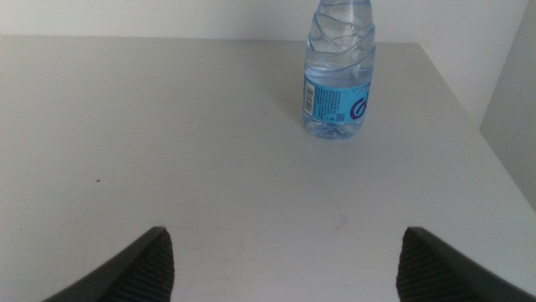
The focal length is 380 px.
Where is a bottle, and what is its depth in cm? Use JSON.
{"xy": [341, 49], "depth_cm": 33.2}
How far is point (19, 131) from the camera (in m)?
0.40
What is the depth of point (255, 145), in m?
0.39
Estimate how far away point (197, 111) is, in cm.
44.4
